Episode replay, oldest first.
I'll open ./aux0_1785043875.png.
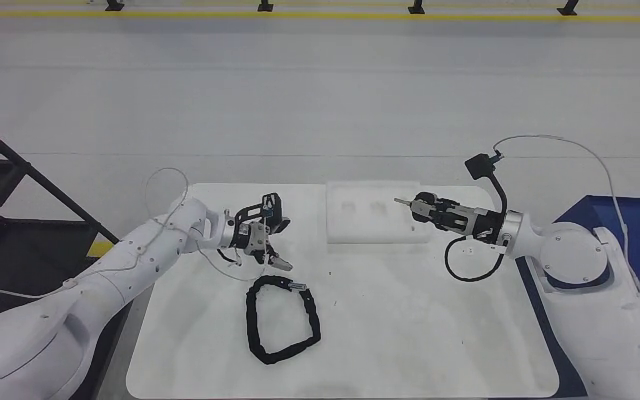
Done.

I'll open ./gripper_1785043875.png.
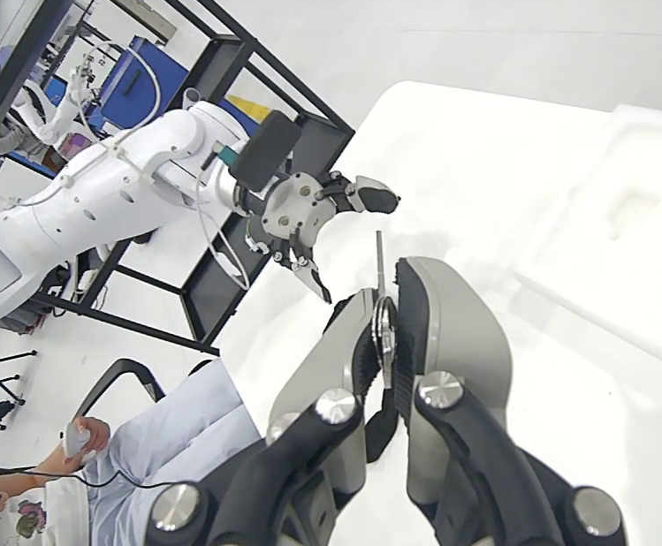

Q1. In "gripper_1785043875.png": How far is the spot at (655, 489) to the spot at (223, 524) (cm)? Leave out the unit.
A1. 37.1

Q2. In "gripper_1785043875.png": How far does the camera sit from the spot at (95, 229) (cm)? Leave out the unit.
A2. 51.7

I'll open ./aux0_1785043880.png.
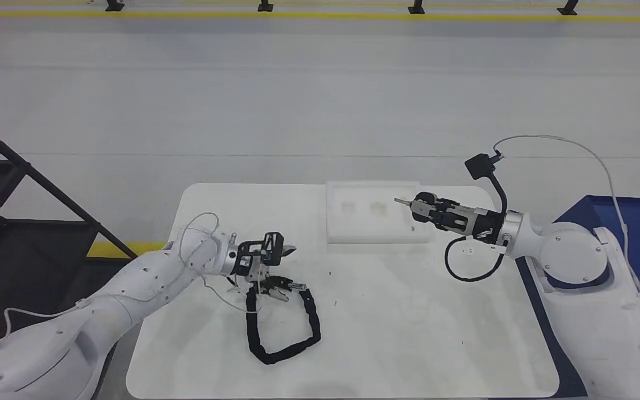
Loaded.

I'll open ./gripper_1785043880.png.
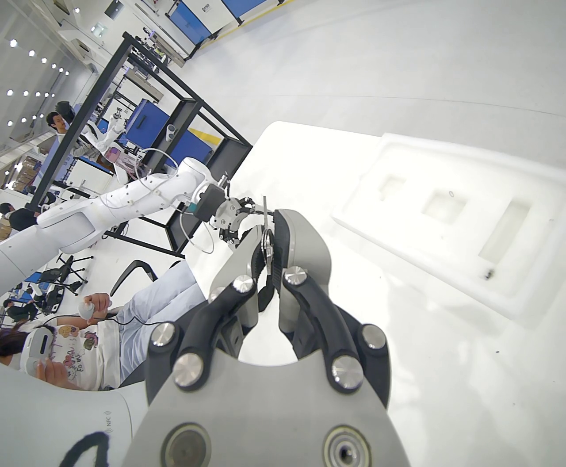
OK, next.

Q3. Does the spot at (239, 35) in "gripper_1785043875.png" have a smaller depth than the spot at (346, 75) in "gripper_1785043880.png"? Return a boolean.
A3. True

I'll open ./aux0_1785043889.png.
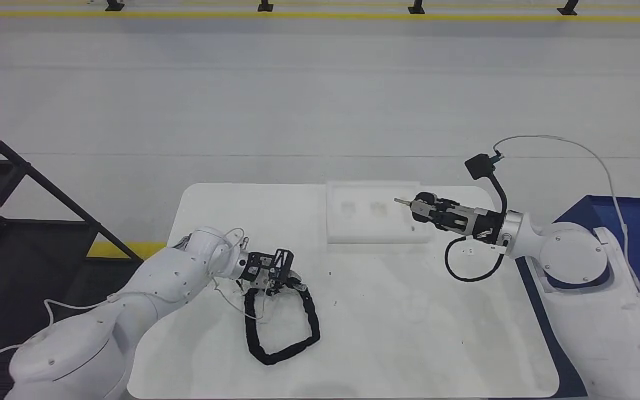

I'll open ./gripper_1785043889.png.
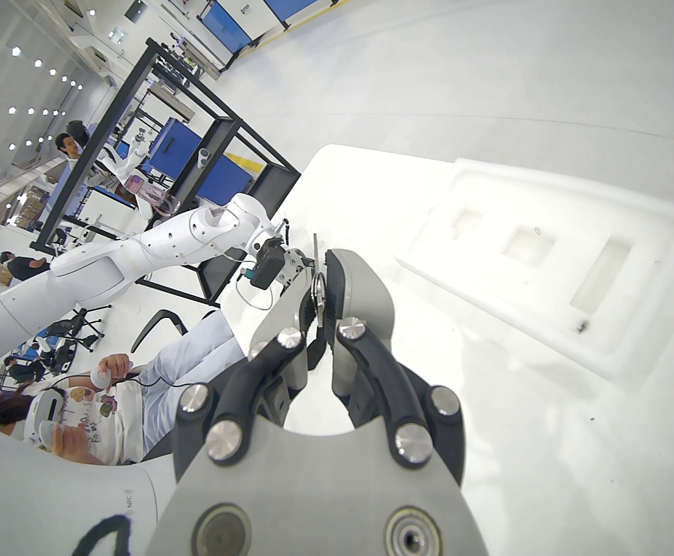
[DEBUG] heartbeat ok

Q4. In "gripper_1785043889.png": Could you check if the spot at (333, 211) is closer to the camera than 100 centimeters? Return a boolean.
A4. True

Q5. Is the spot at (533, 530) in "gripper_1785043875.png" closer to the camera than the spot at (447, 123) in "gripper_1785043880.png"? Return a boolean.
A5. True

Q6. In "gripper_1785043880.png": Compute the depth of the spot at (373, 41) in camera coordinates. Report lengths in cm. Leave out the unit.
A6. 146.9

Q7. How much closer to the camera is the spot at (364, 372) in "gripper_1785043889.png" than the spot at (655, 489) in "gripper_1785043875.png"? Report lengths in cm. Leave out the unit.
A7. 20.6

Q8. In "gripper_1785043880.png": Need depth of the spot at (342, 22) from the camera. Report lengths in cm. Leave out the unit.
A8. 180.7

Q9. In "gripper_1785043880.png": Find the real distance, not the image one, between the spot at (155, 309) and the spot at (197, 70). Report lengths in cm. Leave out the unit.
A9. 499.5

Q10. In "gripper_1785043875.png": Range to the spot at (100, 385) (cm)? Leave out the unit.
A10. 112.4

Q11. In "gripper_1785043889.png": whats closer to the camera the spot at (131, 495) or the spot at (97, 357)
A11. spot at (131, 495)

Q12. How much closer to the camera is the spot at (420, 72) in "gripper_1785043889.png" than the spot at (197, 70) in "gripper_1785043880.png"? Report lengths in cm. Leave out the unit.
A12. 268.8

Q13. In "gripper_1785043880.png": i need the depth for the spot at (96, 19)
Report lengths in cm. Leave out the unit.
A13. 406.1

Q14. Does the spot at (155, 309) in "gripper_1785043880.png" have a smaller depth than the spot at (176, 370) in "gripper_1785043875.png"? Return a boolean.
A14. True

